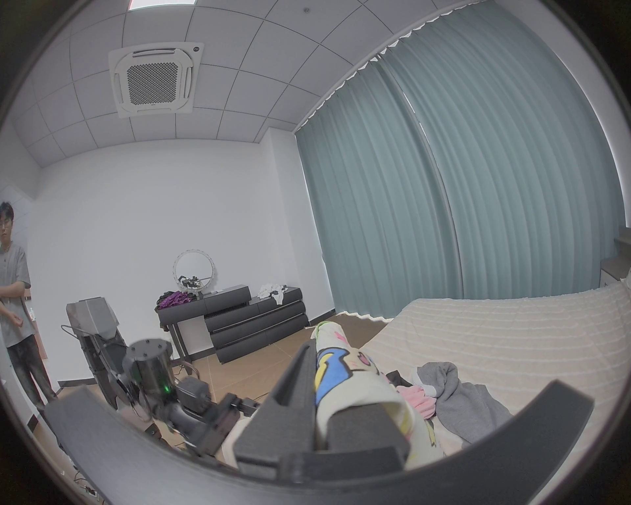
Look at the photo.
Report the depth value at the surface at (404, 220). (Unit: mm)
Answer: 1445 millimetres.
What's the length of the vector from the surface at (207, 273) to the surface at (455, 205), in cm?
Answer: 257.6 centimetres.
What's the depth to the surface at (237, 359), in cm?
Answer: 157.0 centimetres.
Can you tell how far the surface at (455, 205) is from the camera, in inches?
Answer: 42.1 inches.
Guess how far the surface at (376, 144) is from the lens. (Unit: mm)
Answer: 1473 millimetres.
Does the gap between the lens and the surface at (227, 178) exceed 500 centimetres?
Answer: No.
